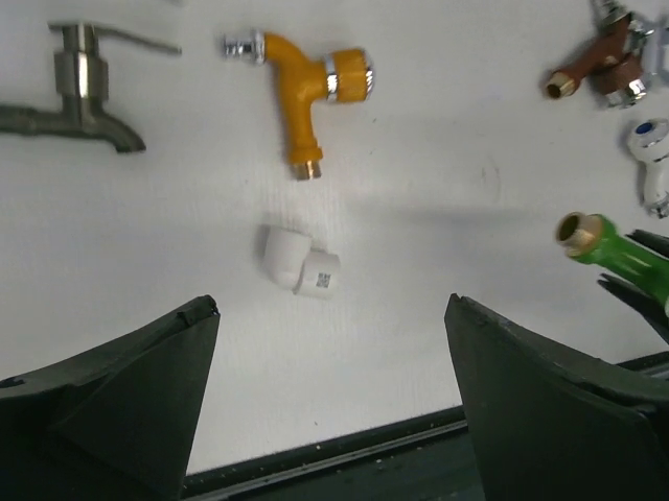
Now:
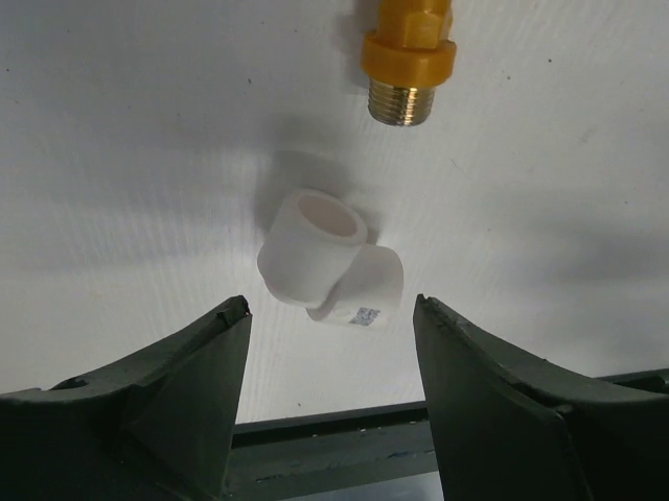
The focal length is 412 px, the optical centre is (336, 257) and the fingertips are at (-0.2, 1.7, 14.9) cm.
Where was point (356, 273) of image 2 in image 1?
[313, 256]
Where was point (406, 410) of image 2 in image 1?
[423, 428]
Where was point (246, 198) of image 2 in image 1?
[246, 251]
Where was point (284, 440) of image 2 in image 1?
[312, 480]
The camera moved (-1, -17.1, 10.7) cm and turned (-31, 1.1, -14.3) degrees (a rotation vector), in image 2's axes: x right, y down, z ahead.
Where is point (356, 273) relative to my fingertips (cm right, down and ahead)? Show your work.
In image 1: (313, 256)
Lens distortion: small
Corrected for the turn = (313, 256) rotated by (31, -1.1, 14.3) degrees = (333, 2)
Parallax in y = 2 − 273 = -271 px
Pixels from centre = 2 − 257 = -255 px
Depth = (focal length × move down − pixels from centre × move ahead) ÷ parallax = (412 × (-17.1) − (-255) × 10.7) ÷ (-271) = (-7045.2 − (-2728.5)) ÷ (-271) = -4316.7 ÷ (-271) = 15.9 cm
Right of the camera = (x − centre x) × depth ÷ focal length = (356 − 336) × 15.9 ÷ 412 = 0.8 cm
Down from the camera = (y − centre y) × depth ÷ focal length = (273 − 257) × 15.9 ÷ 412 = 0.6 cm
From the fingertips = (right, down, depth) − fingertips = (0.8, 0.6, 15.9) − (-0.2, 1.7, 14.9) = (1.0, -1.1, 1.0) cm
If I closed now, would that point be between the fingertips? maybe
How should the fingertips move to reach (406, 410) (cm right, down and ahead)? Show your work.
In image 1: (423, 428)
Lens distortion: small
Corrected for the turn = (423, 428) rotated by (31, -1.1, 14.3) degrees = (394, 212)
Parallax in y = 212 − 410 = -198 px
Pixels from centre = 212 − 257 = -45 px
Depth = (focal length × move down − pixels from centre × move ahead) ÷ parallax = (412 × (-17.1) − (-45) × 10.7) ÷ (-198) = (-7045.2 − (-481.5)) ÷ (-198) = -6563.7 ÷ (-198) = 33.1 cm
Right of the camera ≈ 5.6 cm
Down from the camera ≈ 12.5 cm
From the fingertips = (right, down, depth) − fingertips = (5.6, 12.5, 33.1) − (-0.2, 1.7, 14.9) = (5.8, 10.8, 18.2) cm
If I closed now, would that point be between the fingertips? no
